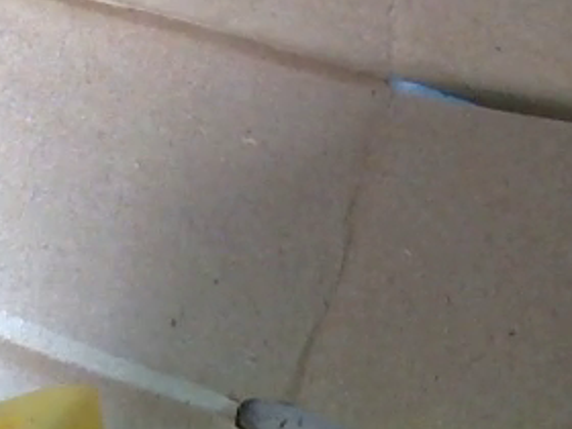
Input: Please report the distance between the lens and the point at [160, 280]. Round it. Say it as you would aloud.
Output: eleven centimetres
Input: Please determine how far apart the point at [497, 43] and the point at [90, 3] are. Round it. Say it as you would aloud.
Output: six centimetres
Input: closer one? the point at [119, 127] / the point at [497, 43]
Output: the point at [497, 43]
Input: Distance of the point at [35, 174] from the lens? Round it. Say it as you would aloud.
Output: twelve centimetres
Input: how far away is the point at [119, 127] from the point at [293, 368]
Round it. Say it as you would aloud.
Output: four centimetres
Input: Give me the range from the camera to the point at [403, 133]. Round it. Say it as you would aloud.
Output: ten centimetres
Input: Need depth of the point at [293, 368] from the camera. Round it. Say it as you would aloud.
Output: eleven centimetres
